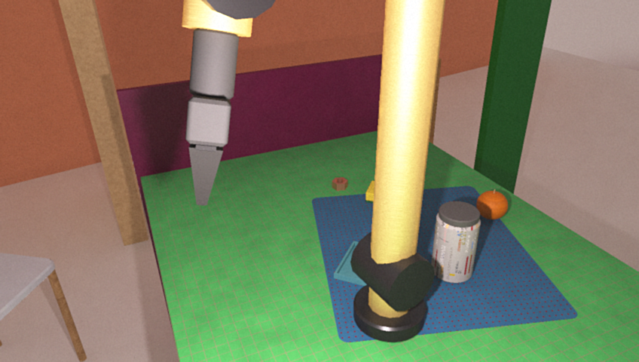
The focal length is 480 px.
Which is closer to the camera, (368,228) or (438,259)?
(438,259)

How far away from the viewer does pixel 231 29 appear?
1.673 ft

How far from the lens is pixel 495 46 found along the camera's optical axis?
2041 millimetres

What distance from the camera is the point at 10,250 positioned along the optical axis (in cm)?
245.9

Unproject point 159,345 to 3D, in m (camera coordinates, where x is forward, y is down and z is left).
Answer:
(1.880, 0.648, 0.633)

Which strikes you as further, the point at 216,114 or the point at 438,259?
the point at 438,259

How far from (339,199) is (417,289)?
0.496m

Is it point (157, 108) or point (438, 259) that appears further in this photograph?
point (157, 108)

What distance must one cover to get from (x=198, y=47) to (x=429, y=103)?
0.325 m

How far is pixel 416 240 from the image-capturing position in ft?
2.579

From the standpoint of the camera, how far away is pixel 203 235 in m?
1.136

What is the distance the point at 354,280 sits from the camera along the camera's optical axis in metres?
0.969

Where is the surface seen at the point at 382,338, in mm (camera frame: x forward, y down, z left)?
(828, 273, -109)

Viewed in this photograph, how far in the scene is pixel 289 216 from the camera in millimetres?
1203

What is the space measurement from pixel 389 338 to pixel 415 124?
1.264 feet

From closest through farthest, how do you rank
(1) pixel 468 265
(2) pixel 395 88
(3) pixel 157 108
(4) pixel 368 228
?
(2) pixel 395 88 → (1) pixel 468 265 → (4) pixel 368 228 → (3) pixel 157 108

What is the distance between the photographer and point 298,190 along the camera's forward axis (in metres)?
1.318

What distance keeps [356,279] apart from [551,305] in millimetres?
372

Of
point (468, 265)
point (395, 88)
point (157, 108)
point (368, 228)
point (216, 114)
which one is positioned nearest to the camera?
point (216, 114)

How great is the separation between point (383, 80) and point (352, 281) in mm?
461

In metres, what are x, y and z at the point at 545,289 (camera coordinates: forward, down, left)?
(0.942, 0.216, -0.447)

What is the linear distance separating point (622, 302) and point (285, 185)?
83.5 cm

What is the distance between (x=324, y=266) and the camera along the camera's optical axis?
3.355 feet
